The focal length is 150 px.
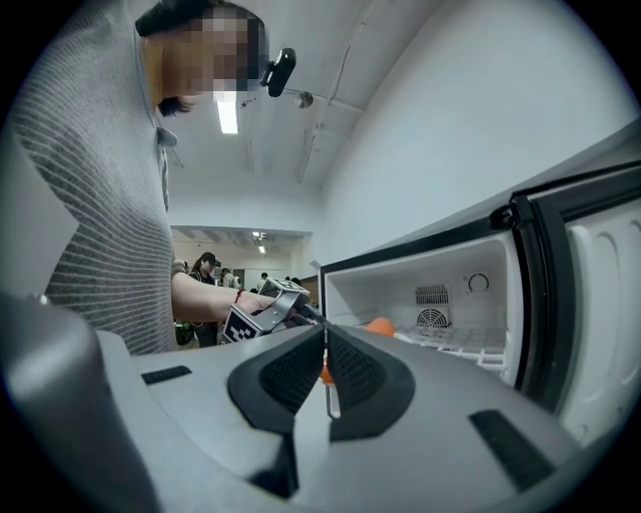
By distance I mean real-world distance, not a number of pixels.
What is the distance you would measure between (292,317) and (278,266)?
14.407 ft

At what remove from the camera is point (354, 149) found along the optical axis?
1.779 m

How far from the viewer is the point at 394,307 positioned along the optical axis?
43.0 centimetres

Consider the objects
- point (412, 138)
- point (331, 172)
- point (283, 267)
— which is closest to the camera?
point (412, 138)

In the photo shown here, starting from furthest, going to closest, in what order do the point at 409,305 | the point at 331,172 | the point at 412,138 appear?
1. the point at 331,172
2. the point at 412,138
3. the point at 409,305

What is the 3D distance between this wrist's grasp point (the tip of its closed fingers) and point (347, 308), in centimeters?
34.2

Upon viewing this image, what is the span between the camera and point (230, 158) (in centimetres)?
229.9

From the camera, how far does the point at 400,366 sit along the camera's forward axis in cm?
5.3

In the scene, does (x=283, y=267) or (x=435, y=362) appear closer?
(x=435, y=362)

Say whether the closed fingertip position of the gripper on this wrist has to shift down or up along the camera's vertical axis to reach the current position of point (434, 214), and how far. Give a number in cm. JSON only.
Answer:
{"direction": "up", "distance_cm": 28.6}

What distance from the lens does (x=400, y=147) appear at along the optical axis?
105.7 centimetres

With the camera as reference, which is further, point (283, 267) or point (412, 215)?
point (283, 267)

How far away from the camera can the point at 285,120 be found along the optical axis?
1.737 meters

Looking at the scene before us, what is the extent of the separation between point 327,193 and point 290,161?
3.077 ft

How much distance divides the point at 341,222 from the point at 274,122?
69.89 inches

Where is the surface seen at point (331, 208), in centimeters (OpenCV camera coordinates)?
(11.7, -69.0, 241.9)

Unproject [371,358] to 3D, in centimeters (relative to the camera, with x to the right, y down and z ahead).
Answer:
(2.3, 5.3, 6.4)

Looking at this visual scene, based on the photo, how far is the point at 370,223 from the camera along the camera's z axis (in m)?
1.489

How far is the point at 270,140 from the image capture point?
204.3 cm

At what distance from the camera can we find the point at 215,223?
86.84 inches

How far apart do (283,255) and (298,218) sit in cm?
203.9

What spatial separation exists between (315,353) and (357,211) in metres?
1.752

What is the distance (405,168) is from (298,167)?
2268 millimetres

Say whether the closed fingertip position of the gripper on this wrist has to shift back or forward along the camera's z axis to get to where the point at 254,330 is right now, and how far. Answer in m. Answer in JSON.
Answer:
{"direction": "forward", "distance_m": 0.051}

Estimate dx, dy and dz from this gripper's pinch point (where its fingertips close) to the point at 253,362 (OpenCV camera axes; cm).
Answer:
(-2.4, -0.3, -5.1)

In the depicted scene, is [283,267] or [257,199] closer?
[257,199]

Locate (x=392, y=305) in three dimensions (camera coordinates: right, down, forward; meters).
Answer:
(0.215, 0.171, 0.438)
